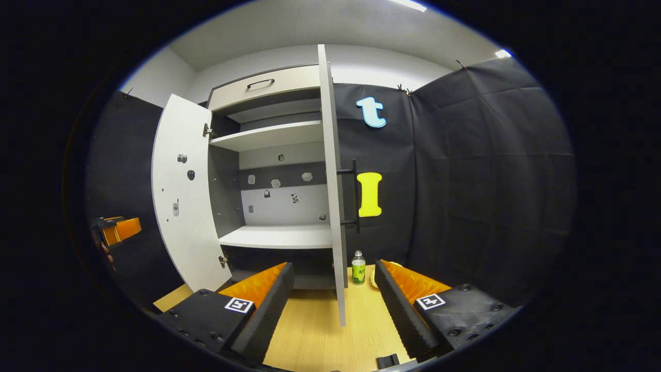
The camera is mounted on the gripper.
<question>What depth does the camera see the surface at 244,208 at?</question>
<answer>83.4 centimetres.</answer>
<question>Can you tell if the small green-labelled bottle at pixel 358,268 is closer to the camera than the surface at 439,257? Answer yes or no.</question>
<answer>Yes.</answer>
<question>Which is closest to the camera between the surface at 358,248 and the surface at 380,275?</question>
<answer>The surface at 380,275.</answer>
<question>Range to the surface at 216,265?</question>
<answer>48.4 centimetres.</answer>
